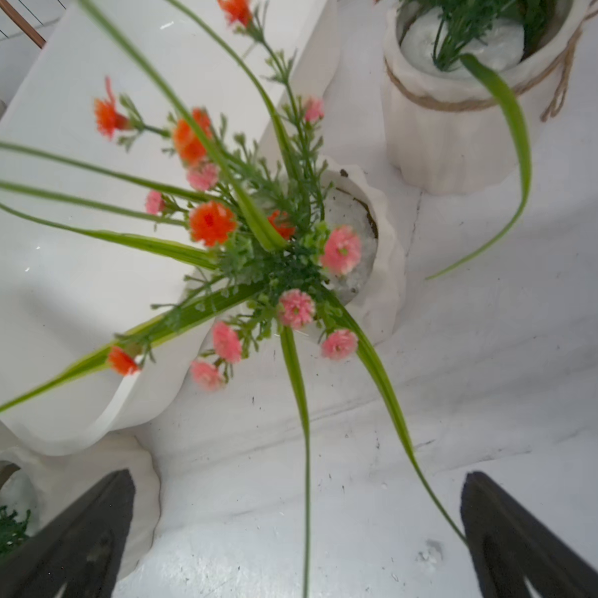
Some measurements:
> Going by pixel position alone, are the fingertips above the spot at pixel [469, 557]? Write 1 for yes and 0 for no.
1
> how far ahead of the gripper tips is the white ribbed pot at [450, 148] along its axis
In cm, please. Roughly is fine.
13 centimetres
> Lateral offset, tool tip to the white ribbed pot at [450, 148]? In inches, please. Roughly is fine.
Right by 3 inches
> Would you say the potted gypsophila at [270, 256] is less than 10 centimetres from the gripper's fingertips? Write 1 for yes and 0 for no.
1
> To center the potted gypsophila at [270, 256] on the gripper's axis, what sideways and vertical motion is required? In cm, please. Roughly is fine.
Left by 1 centimetre / up by 5 centimetres
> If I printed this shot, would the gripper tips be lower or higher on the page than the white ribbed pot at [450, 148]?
Lower
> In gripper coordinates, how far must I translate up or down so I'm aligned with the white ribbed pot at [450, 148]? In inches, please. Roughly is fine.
Up by 3 inches
